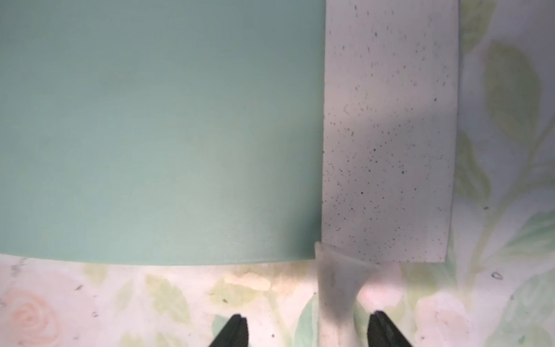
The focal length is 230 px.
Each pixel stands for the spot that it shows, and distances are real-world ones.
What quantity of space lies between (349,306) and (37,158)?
0.206 meters

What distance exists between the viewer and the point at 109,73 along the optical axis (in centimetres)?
14.5

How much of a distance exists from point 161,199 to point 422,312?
6.48 inches

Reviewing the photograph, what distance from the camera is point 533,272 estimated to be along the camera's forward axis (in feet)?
0.367

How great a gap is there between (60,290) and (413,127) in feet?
0.788

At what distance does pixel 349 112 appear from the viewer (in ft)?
0.403

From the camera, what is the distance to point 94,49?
5.73 inches

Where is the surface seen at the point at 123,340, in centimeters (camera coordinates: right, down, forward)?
(-10.2, 10.4, 16.1)

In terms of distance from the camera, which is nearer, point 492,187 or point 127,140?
point 492,187

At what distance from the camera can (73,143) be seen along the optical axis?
15.3cm

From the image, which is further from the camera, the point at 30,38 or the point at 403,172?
the point at 30,38

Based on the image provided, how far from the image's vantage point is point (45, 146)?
15.7cm

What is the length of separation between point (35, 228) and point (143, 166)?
88 mm

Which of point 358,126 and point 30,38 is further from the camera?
point 30,38

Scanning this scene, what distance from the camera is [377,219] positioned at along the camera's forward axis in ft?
0.408

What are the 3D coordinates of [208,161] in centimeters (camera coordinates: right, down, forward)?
(-3.8, -0.6, 13.9)

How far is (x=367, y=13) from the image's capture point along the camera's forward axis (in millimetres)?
118
